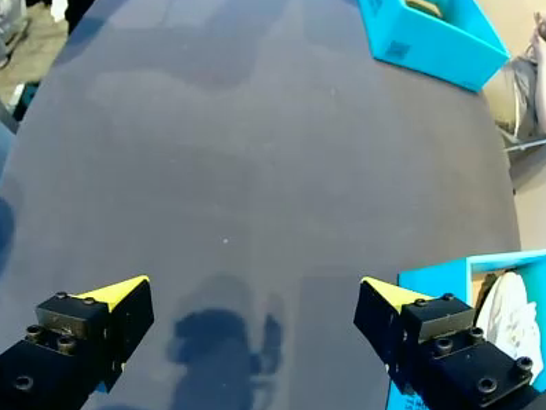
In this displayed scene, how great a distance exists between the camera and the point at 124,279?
326 mm

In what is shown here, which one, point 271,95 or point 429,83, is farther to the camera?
point 429,83

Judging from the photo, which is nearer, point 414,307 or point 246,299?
point 414,307

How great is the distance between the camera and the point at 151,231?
0.350 meters

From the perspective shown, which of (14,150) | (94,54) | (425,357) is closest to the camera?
(425,357)

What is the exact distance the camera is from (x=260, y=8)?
1.655 feet

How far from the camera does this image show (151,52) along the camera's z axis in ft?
1.422

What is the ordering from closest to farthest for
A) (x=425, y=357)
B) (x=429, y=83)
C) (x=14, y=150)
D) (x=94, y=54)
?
(x=425, y=357) < (x=14, y=150) < (x=94, y=54) < (x=429, y=83)

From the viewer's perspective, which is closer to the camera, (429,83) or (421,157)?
(421,157)

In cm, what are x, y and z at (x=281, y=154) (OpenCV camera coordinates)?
(1.2, -7.1, 40.9)

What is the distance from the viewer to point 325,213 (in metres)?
0.392

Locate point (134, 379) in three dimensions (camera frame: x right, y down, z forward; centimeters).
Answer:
(-17.0, 22.7, 28.9)

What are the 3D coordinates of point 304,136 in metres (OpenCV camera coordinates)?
(0.048, -0.101, 0.423)

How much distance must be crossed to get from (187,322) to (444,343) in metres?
0.318

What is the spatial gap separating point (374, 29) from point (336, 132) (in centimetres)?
27.5

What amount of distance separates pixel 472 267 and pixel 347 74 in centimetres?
38.1

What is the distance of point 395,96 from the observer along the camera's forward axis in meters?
0.479

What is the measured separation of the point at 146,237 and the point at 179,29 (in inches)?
15.47

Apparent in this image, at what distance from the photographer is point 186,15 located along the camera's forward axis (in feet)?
1.552

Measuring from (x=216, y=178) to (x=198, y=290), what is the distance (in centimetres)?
15.1

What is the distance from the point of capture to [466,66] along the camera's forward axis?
1.530 feet

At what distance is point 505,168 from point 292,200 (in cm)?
50.0

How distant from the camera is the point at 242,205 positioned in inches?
14.90
